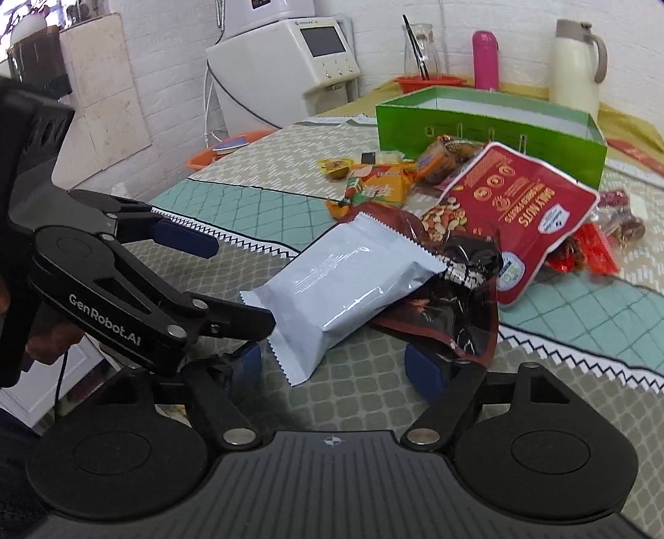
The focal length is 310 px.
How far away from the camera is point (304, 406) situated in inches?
5.65

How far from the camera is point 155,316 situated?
9.5 centimetres

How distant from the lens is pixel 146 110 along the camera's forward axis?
32.15 inches

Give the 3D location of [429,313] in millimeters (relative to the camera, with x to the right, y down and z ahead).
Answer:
(54, 24, 165)

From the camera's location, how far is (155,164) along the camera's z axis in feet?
3.01

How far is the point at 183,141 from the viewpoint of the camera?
0.98 meters

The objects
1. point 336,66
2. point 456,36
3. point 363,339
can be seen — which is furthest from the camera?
point 336,66

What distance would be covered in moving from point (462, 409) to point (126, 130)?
1120mm

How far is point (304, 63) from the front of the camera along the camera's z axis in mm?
688

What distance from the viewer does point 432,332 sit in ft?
0.51

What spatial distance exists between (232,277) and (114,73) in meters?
0.98

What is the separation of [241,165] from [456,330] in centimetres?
41.8

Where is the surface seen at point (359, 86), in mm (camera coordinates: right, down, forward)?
(88, -596, 891)

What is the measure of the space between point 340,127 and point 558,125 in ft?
1.27

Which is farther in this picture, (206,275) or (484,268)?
(206,275)

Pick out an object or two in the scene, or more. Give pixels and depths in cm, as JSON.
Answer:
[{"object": "crumpled dark wrapper", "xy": [471, 299], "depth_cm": 16.4}]

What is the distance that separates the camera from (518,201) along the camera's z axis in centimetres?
20.1

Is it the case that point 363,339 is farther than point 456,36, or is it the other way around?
point 456,36
